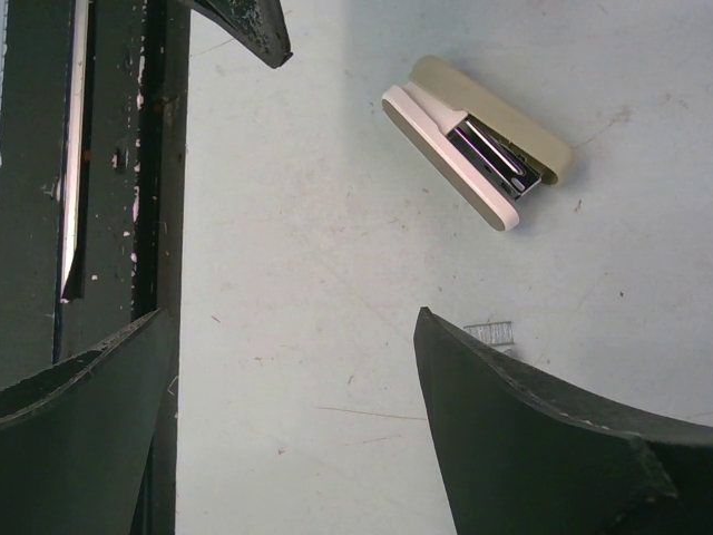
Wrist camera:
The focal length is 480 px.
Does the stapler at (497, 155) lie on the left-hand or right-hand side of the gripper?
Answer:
Right, I think.
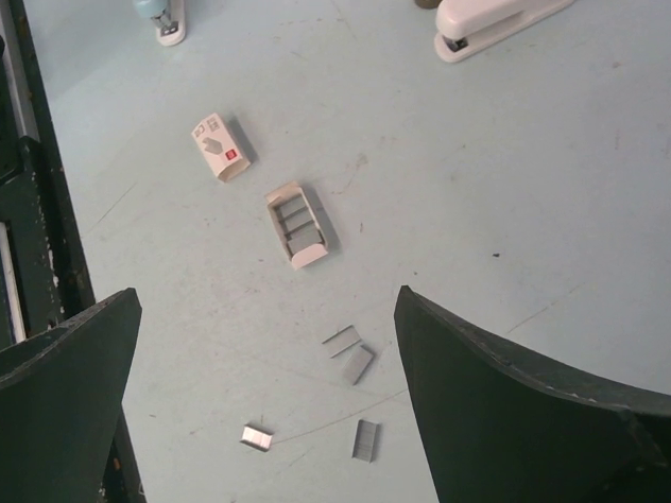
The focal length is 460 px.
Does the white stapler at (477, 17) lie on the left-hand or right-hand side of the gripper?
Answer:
Right, I think.
